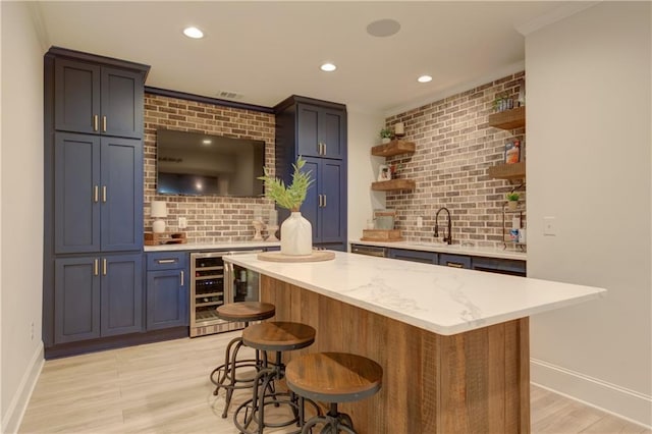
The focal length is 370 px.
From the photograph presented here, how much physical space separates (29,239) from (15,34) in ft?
4.36

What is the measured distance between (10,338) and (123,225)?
1574 mm

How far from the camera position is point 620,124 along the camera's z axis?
2.34 meters

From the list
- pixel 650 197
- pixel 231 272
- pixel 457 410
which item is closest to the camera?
pixel 457 410

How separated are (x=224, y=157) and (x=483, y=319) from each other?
399 cm

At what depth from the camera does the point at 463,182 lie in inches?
165

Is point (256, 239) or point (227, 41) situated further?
point (256, 239)

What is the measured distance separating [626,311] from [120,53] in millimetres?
4355

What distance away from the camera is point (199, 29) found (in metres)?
2.91

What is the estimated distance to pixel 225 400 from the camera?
2.47 m

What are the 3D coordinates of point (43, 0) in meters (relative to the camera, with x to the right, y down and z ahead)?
(-1.90, -1.46, 2.50)

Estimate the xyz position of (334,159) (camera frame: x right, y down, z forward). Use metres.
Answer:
(0.11, -0.75, 4.87)

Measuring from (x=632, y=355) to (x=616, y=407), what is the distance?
0.35m

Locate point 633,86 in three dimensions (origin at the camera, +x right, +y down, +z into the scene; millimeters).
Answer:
(1892, -806, 2291)

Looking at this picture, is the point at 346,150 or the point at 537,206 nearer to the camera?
the point at 537,206

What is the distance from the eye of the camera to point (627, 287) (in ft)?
7.57

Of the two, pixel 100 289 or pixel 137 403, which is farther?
pixel 100 289

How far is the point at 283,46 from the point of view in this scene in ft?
10.6

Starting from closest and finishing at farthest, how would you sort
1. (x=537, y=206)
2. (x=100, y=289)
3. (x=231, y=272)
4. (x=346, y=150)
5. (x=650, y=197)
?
(x=650, y=197) → (x=537, y=206) → (x=100, y=289) → (x=231, y=272) → (x=346, y=150)

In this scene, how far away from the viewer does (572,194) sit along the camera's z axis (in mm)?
2580

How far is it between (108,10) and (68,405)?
8.92 ft

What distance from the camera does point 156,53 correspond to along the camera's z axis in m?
3.33

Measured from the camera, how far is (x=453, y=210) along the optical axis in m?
4.30
